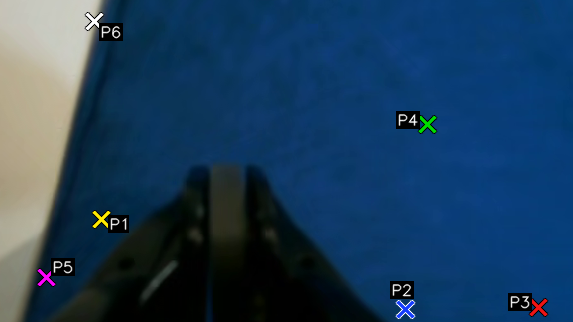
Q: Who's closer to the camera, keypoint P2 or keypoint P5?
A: Keypoint P5
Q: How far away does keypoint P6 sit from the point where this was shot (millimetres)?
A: 133mm
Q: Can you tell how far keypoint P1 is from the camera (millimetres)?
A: 134mm
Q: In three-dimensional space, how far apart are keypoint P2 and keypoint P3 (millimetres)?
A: 70mm
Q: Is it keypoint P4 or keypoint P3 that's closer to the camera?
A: Keypoint P4
